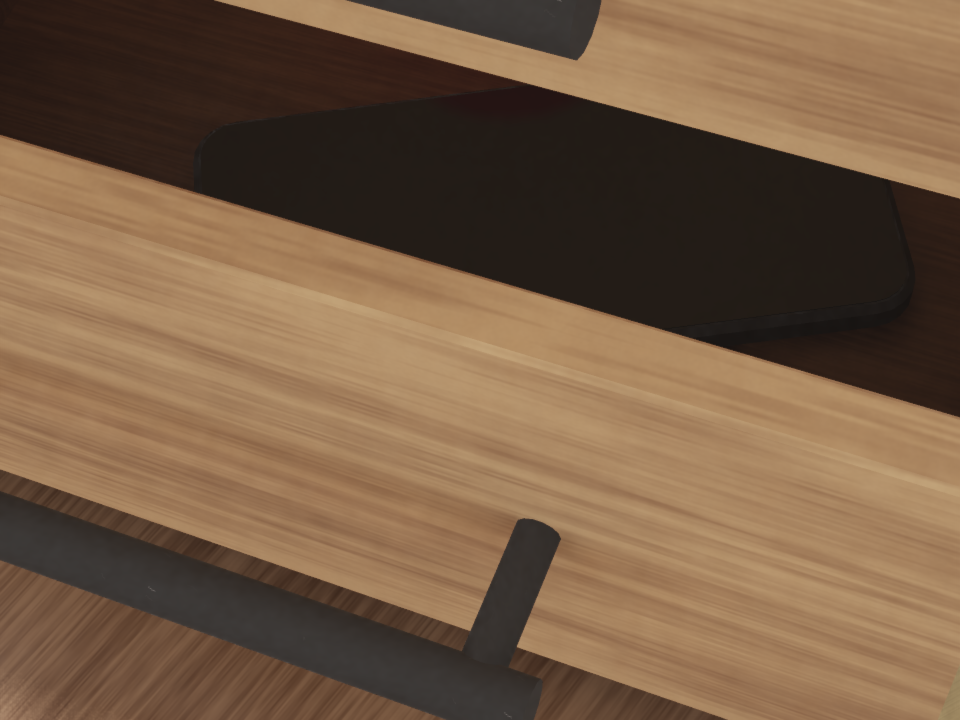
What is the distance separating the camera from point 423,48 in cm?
26.9

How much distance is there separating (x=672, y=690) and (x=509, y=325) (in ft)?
0.35

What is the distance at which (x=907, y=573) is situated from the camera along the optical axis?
0.906ft

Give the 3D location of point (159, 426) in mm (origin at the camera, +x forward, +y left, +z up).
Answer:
(337, 57, -12)

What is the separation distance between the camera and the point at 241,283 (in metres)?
0.28

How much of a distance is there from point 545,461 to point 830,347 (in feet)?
0.39

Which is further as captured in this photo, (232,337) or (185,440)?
(185,440)

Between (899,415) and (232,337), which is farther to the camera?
(232,337)

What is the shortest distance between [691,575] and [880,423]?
0.06m

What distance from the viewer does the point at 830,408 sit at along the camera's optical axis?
26.0cm

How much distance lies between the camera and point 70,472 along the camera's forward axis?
1.226 feet

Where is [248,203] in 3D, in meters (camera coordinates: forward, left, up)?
(0.408, 0.050, 0.034)

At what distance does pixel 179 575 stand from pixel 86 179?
6.6cm

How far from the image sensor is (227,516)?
0.36 metres

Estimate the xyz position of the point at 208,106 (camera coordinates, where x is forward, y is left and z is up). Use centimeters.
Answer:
(43.4, 6.2, 5.8)

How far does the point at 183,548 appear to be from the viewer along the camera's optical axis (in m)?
0.40

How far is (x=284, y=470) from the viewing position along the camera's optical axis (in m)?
0.33

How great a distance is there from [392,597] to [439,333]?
0.346ft

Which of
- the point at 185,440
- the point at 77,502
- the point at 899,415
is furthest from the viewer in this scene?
the point at 77,502

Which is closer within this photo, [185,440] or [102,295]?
[102,295]

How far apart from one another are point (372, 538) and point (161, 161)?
0.411 ft

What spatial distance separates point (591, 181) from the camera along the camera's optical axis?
0.41m

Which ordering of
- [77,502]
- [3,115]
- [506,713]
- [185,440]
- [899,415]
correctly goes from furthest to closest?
[3,115]
[77,502]
[185,440]
[506,713]
[899,415]
